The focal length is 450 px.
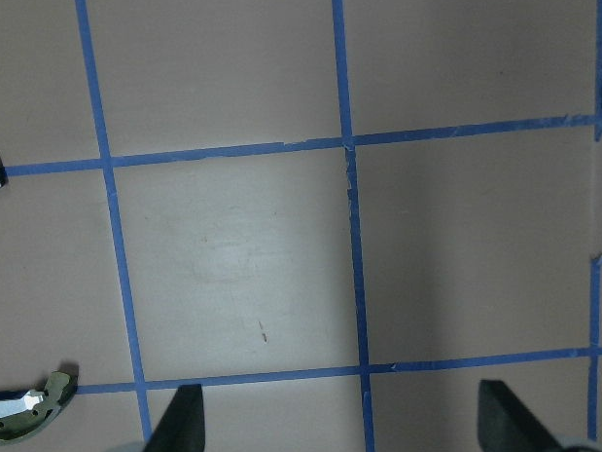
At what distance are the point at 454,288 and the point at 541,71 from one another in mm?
225

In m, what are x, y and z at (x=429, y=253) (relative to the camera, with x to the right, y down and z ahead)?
(0.130, 0.028, 0.457)

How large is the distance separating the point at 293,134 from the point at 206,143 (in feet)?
0.280

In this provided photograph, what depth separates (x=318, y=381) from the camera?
482 millimetres

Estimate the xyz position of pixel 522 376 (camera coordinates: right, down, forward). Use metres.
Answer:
(0.236, 0.160, 0.477)

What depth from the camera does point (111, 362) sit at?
48.2cm

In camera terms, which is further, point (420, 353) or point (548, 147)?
point (420, 353)

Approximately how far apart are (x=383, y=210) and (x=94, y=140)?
0.293 m

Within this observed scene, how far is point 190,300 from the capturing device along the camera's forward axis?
1.540ft

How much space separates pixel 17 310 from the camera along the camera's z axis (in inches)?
18.65

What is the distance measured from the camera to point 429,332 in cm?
47.1

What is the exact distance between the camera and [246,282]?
1.527 ft

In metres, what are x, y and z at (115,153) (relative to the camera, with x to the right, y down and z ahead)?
(-0.183, -0.071, 0.446)

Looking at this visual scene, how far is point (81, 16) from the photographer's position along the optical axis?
425mm

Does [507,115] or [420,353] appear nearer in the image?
[507,115]

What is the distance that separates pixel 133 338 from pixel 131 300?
0.042 meters

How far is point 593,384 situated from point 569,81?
1.036 feet

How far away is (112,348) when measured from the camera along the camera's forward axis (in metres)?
0.479

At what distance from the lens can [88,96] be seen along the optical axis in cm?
43.7

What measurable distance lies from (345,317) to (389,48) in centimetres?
26.8
